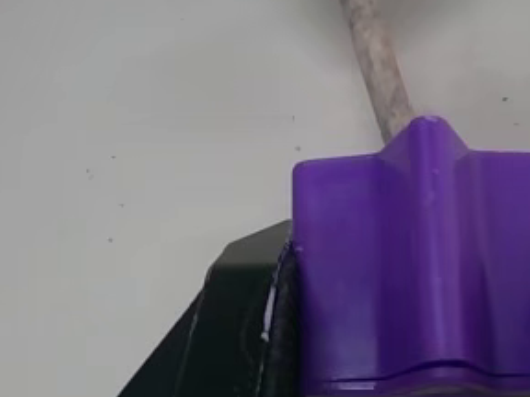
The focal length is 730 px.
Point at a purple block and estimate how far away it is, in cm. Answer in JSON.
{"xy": [427, 239], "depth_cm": 7.5}
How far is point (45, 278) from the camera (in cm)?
11.2
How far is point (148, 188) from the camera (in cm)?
11.7
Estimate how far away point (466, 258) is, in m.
0.08
